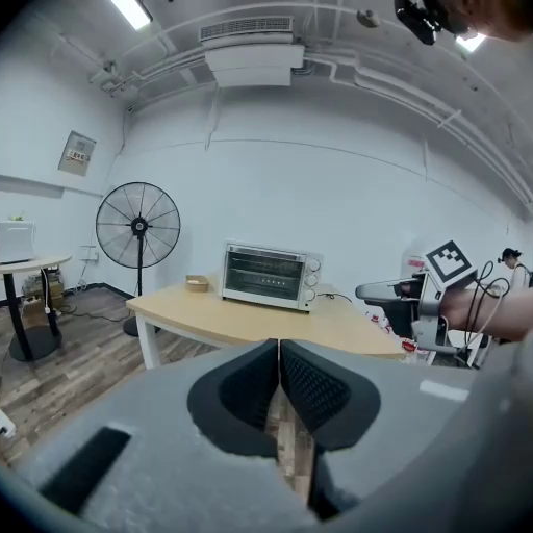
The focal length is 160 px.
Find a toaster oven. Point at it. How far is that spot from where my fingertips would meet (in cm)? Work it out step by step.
Where the fingertips would meet: at (288, 336), depth: about 11.0 cm
Toaster oven: at (268, 276), depth: about 68.0 cm
Ahead = object depth - fingertip depth = 68.0 - 11.0 = 57.0 cm
Right of the fingertips: about -5.0 cm
Down from the fingertips: about 0.1 cm
Total distance = sqrt(ahead^2 + right^2 + down^2) = sqrt(57.0^2 + (-5.0)^2 + 0.1^2) = 57.2 cm
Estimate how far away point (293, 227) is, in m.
1.486
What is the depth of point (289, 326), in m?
0.541
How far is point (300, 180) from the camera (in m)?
1.452
